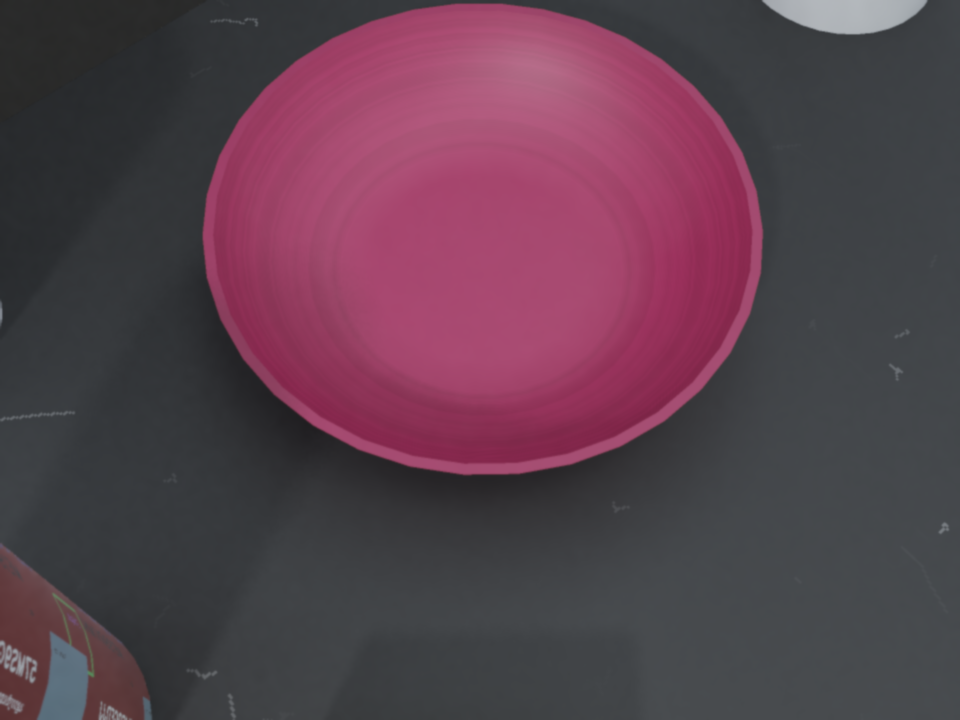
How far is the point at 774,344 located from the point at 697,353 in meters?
0.043

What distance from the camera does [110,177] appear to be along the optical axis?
37.9cm

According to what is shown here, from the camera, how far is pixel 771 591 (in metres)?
0.319

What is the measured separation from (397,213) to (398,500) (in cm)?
9.8

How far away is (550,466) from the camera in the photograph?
29.9 centimetres

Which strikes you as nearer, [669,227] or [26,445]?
[26,445]

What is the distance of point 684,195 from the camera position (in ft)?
1.176

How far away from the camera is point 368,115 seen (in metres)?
0.374

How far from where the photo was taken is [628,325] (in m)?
0.349

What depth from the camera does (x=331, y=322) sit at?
34.7cm

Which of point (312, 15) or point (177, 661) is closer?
point (177, 661)

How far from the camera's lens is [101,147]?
0.384 m

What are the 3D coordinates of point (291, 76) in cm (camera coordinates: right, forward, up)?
(-6.0, 35.6, 9.0)

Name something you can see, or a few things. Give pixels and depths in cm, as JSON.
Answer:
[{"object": "bowl", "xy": [482, 239], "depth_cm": 36.5}]

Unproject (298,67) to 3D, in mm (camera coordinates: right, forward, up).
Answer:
(-58, 358, 93)

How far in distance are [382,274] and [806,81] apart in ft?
0.560

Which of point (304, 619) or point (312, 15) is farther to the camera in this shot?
point (312, 15)

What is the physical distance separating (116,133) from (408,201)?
10.6 centimetres
